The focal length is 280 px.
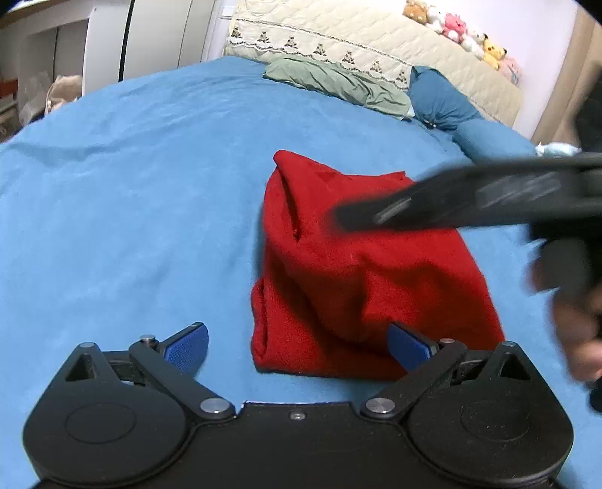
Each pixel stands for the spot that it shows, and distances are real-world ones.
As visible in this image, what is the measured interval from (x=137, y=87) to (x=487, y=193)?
63.8 centimetres

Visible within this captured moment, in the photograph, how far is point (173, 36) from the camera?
82.3 centimetres

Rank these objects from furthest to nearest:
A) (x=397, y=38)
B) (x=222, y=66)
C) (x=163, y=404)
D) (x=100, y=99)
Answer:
(x=397, y=38), (x=222, y=66), (x=100, y=99), (x=163, y=404)

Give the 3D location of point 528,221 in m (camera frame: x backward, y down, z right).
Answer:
(-0.071, -0.013, 0.083)

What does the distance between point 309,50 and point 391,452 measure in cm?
148.8

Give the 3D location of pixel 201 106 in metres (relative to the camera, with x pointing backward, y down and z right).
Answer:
(-0.437, -0.281, -0.179)

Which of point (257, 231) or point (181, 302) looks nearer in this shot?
point (181, 302)

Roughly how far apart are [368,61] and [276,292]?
55.80 inches

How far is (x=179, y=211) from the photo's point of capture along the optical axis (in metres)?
0.219

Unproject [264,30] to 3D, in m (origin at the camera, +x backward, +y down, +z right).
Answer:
(-1.028, -1.141, -0.162)

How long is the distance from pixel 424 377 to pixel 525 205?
0.220 feet

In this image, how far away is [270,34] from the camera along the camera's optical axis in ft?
3.410

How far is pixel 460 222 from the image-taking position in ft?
0.251

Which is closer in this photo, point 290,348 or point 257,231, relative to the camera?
point 290,348

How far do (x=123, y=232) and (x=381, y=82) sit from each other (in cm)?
118.8

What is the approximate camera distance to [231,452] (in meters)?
0.044

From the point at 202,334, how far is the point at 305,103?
706 millimetres

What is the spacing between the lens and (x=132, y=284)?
0.503 feet

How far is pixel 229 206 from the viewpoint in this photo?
243 mm

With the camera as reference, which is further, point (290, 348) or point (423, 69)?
point (423, 69)

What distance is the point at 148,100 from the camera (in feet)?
1.302

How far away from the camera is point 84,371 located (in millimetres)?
68

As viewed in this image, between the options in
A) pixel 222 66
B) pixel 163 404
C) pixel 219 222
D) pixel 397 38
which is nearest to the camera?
pixel 163 404
